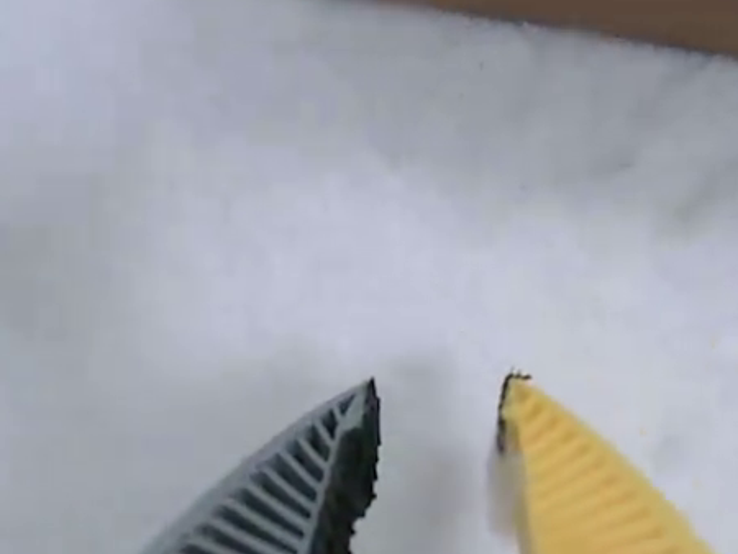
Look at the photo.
From where the picture was taken, the surface at (x=351, y=33) is about 16.7 cm away.
The straight-line distance between the surface at (x=650, y=467) and the surface at (x=648, y=164) is 5.9 cm.
As the crow flies, the surface at (x=550, y=189) to the surface at (x=564, y=159) is 0.7 cm.
The straight-line distance between the surface at (x=725, y=89) and the surface at (x=18, y=402) is 16.1 cm.
The surface at (x=650, y=467) has a depth from the camera of 13.3 cm.
Measured from the camera, the surface at (x=648, y=164) is 14.5 cm away.
From the lens, the surface at (x=725, y=89) is about 14.5 cm away.
